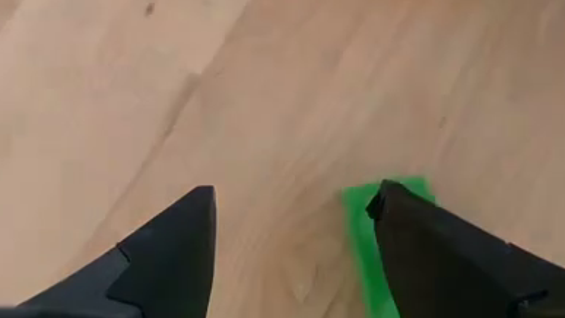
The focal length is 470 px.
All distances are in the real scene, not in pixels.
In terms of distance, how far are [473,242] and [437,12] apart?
0.154m

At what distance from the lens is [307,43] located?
0.203 meters

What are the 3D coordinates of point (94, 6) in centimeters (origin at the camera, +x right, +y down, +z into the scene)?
(-8.5, -6.9, 20.4)

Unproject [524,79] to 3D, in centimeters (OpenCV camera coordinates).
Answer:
(10.2, -3.4, 20.3)

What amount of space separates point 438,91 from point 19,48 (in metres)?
0.185

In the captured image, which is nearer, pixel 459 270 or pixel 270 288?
pixel 459 270

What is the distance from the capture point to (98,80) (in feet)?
0.659

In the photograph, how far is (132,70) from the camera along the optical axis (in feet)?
0.661

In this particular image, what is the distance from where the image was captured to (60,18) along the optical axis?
0.666 ft

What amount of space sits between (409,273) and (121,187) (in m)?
0.141

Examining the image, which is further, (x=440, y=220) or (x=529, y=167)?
(x=529, y=167)

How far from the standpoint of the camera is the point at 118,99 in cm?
20.0

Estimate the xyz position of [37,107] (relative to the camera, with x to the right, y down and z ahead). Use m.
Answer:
(-0.108, -0.023, 0.199)

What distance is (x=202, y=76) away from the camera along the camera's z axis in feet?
0.661

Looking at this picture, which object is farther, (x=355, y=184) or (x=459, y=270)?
(x=355, y=184)

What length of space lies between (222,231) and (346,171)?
0.057 meters

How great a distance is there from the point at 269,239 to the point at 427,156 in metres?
0.073

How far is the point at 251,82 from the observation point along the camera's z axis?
0.202 meters

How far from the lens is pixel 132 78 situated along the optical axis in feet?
0.660

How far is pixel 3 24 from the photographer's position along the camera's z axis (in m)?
0.202

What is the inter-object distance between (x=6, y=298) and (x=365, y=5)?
0.645 feet
